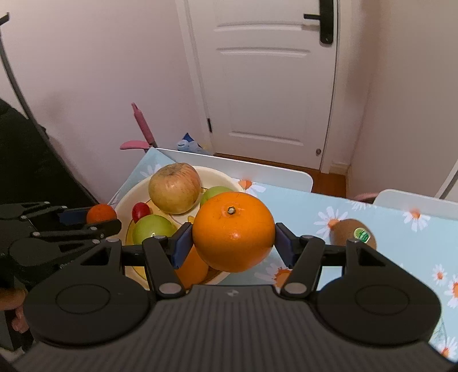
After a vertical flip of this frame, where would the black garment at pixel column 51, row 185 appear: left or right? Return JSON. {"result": "left"}
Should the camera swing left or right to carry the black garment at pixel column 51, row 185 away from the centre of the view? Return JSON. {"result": "right"}
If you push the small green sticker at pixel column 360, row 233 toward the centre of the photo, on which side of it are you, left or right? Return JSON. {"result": "right"}
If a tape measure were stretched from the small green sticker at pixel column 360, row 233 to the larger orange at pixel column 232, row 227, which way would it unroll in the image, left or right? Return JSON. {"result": "left"}
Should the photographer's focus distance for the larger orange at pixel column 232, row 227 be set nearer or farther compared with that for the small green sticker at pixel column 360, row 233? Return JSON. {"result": "nearer"}
